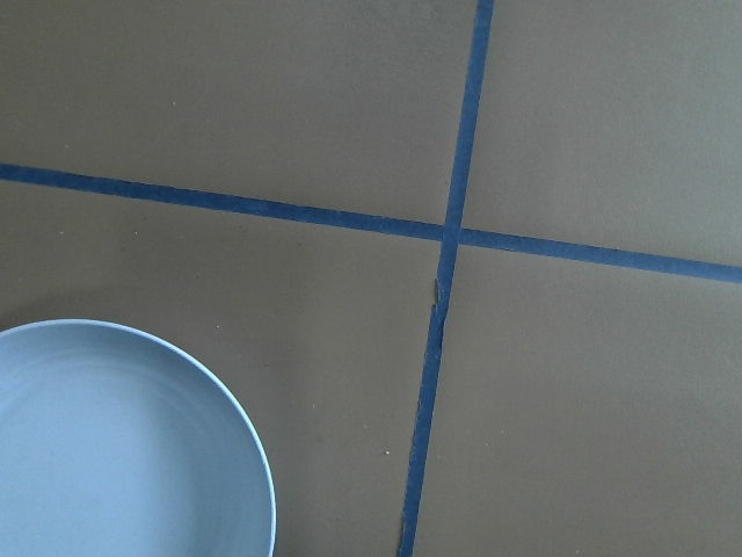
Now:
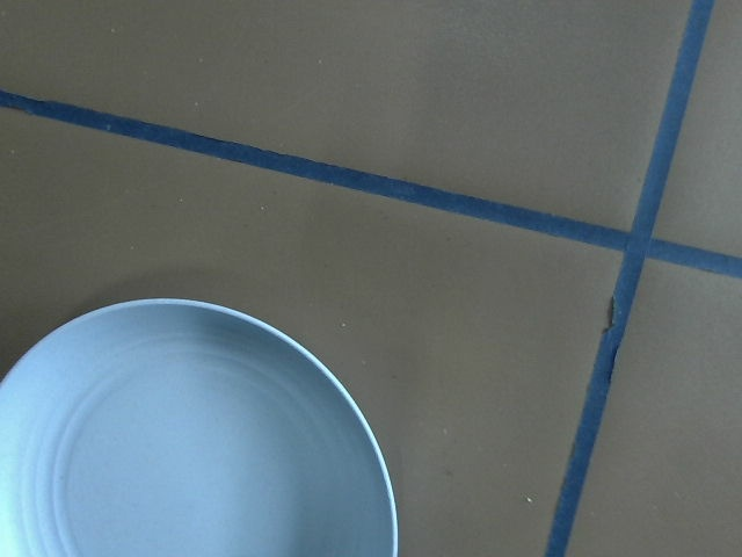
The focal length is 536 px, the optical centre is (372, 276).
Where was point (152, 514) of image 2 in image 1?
[63, 513]
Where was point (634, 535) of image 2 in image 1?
[475, 470]
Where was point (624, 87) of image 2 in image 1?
[427, 109]
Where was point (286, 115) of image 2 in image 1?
[149, 150]
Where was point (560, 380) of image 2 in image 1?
[402, 351]
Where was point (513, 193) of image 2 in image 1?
[348, 201]
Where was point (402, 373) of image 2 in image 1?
[273, 361]
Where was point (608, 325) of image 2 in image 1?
[435, 302]
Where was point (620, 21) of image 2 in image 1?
[418, 55]
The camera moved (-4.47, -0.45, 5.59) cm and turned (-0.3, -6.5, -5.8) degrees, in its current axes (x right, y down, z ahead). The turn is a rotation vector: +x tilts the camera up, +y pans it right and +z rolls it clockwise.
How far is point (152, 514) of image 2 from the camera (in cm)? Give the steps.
Match in image 1: (63, 513)
Lens distortion: small
Corrected for the turn = (63, 513) rotated by (0.3, 6.5, 5.8) degrees = (119, 469)
Shift in y = 469 - 514 = -45 px
Pixels from centre = 469 - 276 = 193 px
Depth = (focal length · move down - pixels from centre · move ahead) / shift = (536 · (-0.45) - 193 · 5.59) / (-45) = (-241.2 - 1078.87) / (-45) = -1320.07 / (-45) = 29.3 cm
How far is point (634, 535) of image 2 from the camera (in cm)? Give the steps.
Match in image 1: (475, 470)
Lens distortion: small
Corrected for the turn = (475, 470) rotated by (0.3, 6.5, 5.8) degrees = (519, 485)
Shift in x = 519 - 634 = -115 px
Pixels from centre = 519 - 372 = 147 px
Depth = (focal length · move right - pixels from centre · move ahead) / shift = (536 · (-4.47) - 147 · 5.59) / (-115) = (-2395.92 - 821.73) / (-115) = -3217.65 / (-115) = 28.0 cm
